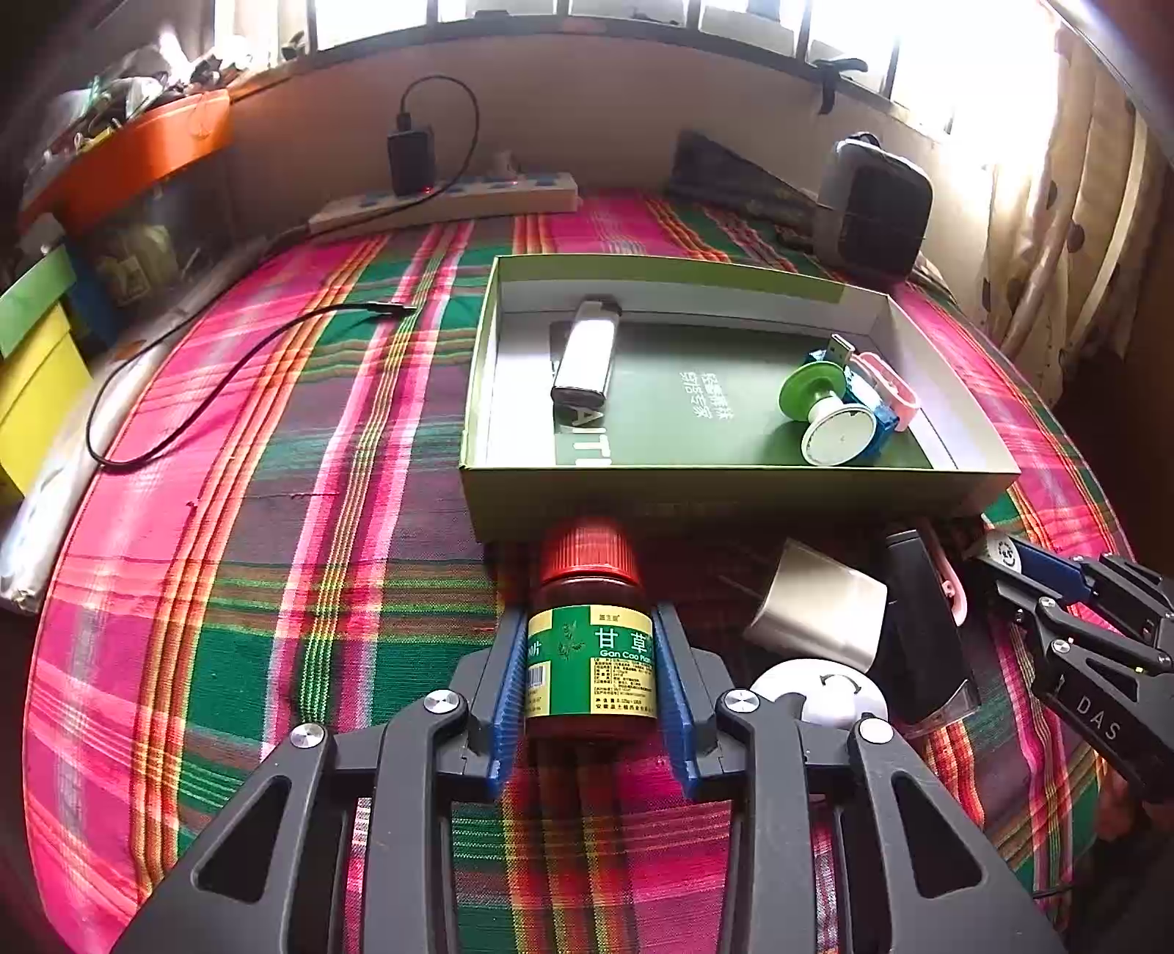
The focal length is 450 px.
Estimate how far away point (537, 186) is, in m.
0.335
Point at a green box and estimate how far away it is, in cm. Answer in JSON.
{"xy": [780, 316], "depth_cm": 23.3}
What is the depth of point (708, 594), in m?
0.137
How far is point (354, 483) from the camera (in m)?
0.156
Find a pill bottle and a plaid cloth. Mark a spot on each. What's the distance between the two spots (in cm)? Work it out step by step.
Pill bottle: pixel (588, 634), depth: about 9.6 cm
Plaid cloth: pixel (291, 568), depth: about 13.3 cm
Offset across the image: about 10.3 cm
Depth offset = 13.3 - 9.6 = 3.7 cm
Straight-line distance = sqrt(offset across the image^2 + depth offset^2) = sqrt(10.3^2 + 3.7^2) = 10.9 cm
